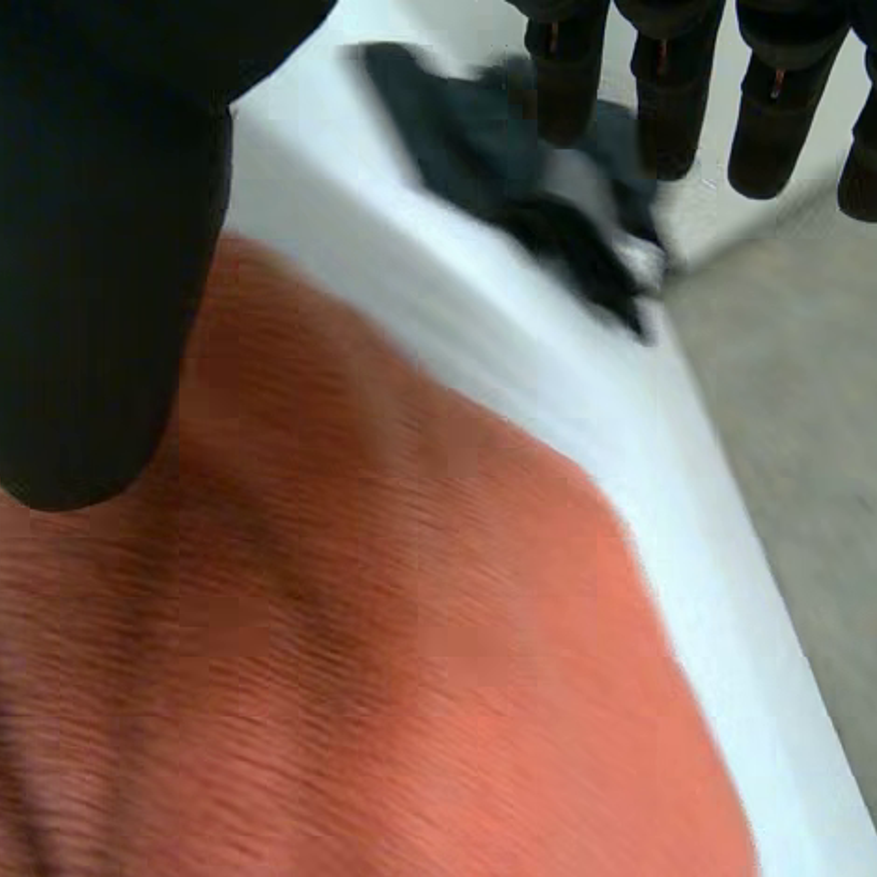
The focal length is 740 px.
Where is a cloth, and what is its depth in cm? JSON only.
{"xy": [469, 131], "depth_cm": 45.8}
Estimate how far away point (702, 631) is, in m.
0.44
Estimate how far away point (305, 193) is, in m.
0.31
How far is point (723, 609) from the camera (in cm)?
50.3
